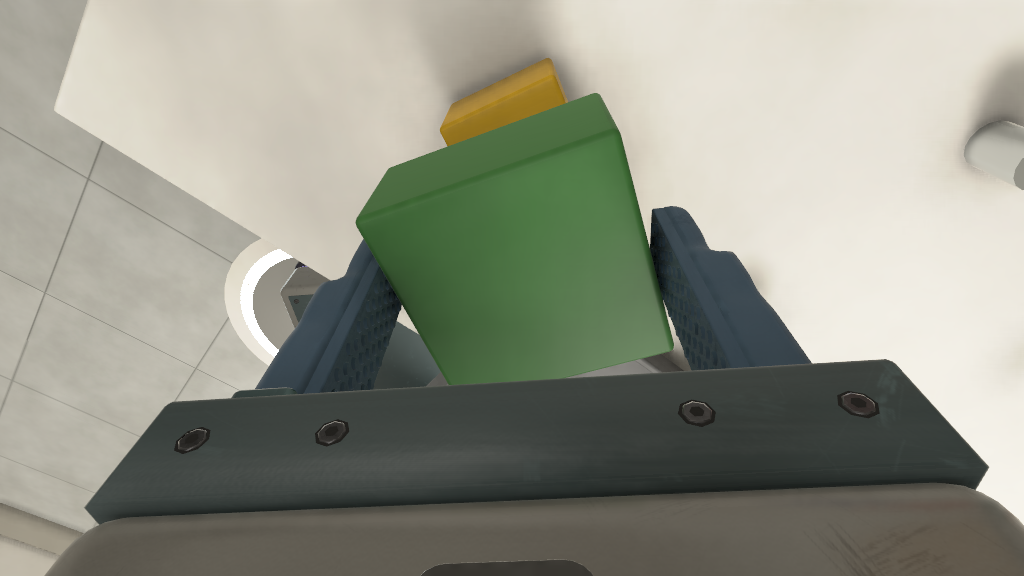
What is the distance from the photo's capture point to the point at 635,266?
0.451ft

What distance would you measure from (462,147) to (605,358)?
0.248 feet

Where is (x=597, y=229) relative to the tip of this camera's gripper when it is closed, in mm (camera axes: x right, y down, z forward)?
(18, -2, -32)

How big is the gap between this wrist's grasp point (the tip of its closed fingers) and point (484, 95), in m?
0.089

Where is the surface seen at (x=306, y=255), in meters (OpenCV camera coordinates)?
(-0.113, -0.018, 0.285)

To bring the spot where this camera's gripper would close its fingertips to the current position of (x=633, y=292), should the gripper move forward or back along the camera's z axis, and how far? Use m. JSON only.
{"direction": "back", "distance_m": 0.021}

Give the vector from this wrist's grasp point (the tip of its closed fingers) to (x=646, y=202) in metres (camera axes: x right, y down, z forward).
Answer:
(0.064, -0.030, 0.100)

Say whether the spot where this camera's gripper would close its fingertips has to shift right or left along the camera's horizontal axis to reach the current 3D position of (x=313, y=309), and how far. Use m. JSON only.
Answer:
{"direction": "left", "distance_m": 0.052}

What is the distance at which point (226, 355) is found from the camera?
143.9 cm

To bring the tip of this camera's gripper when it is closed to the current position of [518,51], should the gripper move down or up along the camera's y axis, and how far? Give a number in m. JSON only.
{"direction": "up", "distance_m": 0.090}

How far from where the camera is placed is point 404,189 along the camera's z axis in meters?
0.138

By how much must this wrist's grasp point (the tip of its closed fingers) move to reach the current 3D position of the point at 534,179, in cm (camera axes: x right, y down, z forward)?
(0.1, -1.3, -3.8)

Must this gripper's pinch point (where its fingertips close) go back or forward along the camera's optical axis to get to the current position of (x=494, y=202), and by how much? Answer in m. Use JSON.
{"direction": "back", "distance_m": 0.035}

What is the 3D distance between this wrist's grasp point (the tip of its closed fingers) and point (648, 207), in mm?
124

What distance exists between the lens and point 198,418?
78 millimetres

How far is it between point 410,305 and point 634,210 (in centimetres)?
6.6

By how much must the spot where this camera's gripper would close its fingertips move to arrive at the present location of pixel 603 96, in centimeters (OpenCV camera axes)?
(3.7, -7.4, 7.2)

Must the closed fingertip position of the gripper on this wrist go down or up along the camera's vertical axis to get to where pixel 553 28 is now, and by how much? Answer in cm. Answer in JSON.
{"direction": "up", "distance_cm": 9.8}

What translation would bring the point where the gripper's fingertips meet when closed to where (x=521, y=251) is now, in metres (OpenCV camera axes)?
(-0.002, 0.003, -0.028)

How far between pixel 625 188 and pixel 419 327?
0.227 feet
